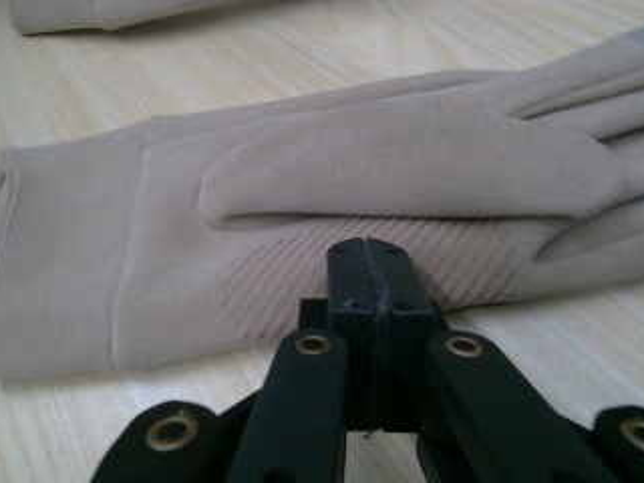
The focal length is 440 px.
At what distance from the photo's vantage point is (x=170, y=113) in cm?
16.2

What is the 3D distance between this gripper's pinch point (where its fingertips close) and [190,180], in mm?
58

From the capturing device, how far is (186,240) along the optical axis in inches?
4.51

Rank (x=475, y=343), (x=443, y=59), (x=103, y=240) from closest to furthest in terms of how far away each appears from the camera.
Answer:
(x=475, y=343), (x=103, y=240), (x=443, y=59)

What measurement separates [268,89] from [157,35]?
0.065 m

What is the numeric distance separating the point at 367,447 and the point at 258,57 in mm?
144

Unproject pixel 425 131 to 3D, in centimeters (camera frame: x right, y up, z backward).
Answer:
(2.4, 2.6, -10.3)

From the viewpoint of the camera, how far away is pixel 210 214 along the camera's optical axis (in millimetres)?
112

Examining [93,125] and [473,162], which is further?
[93,125]

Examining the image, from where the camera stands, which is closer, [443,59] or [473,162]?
[473,162]

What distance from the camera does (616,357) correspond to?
0.348 feet

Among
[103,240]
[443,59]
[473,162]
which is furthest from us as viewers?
[443,59]

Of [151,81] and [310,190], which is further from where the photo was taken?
[151,81]

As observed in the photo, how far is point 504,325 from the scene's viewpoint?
98mm

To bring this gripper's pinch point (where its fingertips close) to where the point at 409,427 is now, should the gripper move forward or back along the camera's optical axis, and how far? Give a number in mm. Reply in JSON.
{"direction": "back", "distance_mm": 36}

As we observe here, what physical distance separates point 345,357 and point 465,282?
43mm

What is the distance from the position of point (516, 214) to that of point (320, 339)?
54 mm

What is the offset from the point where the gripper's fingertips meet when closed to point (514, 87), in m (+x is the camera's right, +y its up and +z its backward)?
(0.048, 0.051, -0.015)

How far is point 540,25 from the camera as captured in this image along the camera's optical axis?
160mm

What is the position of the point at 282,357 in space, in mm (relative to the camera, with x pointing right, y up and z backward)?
(-6, -17, -63)

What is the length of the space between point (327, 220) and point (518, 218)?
1.70 inches

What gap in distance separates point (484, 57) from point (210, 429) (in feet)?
0.503

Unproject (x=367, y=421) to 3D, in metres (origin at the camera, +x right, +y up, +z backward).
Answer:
(0.008, -0.032, -0.076)

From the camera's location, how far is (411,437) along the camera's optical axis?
3.57 inches

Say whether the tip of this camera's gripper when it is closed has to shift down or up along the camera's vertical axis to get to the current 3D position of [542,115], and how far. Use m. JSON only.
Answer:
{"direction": "up", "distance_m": 0.042}

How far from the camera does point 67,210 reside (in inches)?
5.17

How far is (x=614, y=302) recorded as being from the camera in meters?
0.110
